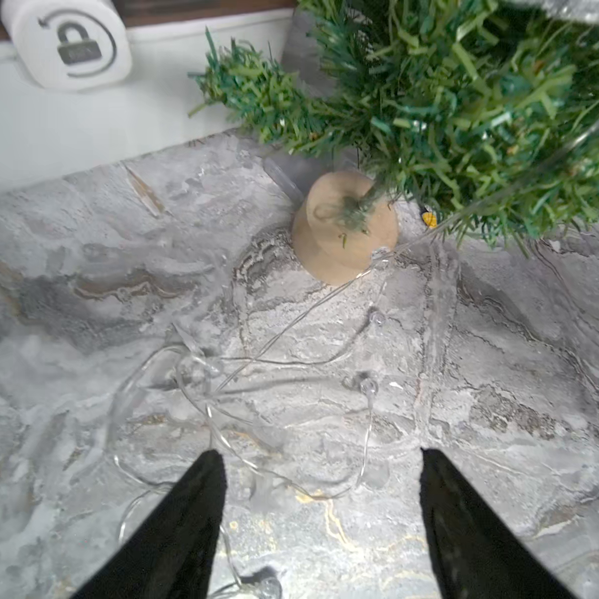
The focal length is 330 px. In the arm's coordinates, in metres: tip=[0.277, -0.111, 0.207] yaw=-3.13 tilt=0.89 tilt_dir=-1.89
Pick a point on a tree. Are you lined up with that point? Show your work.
Tree: at (476, 104)
Going straight down, the gripper lands at: (235, 438)
Error right in the image ≈ 0.044 m
Error up in the image ≈ 0.110 m
Image right, in the arm's axes = (cos(yaw), sin(yaw)) = (cos(-3.13), sin(-3.13)) = (-1.000, -0.012)
Image up, in the arm's axes = (-sin(yaw), cos(yaw)) = (0.012, -1.000)
Move = error right × image right + error up × image up = 0.044 × (-1.000, -0.012) + 0.110 × (0.012, -1.000) = (-0.043, -0.111) m
Goal = tip + move = (0.277, -0.111) + (-0.043, -0.111) = (0.234, -0.222) m
Length of the move = √((-0.043)² + (-0.111)²) = 0.119 m
Lined up (within 0.02 m)? 0.119 ≥ 0.02, so no
